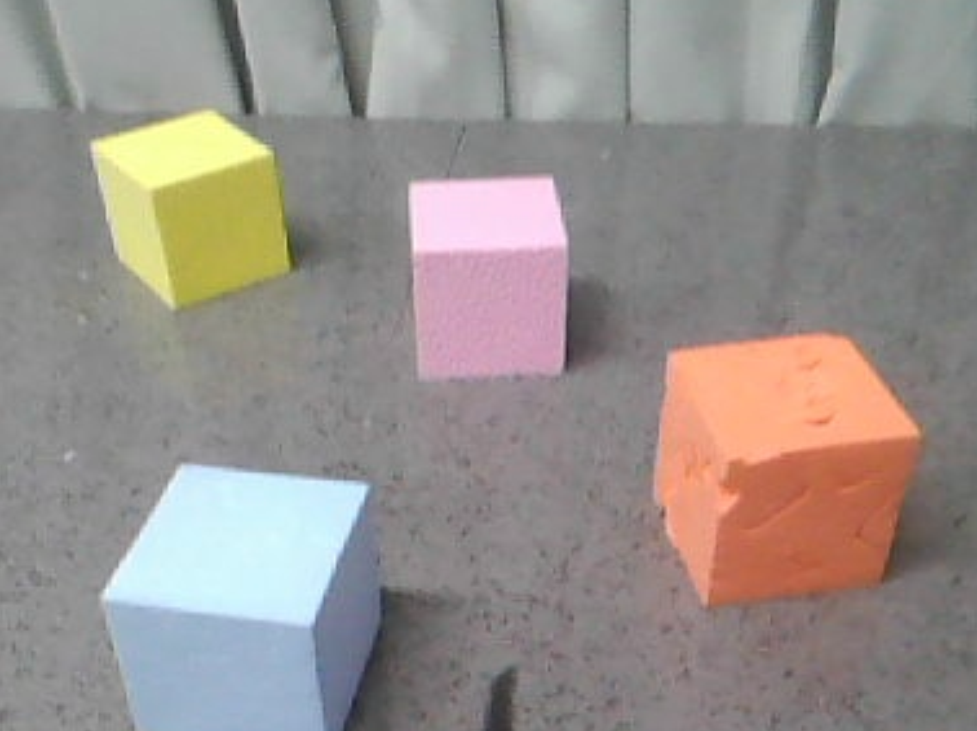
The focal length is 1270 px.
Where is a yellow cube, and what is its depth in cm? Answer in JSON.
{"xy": [195, 187], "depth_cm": 54.4}
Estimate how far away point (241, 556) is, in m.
0.351
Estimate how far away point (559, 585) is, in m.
0.422
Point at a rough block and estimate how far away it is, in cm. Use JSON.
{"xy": [487, 238], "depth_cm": 48.9}
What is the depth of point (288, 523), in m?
0.362
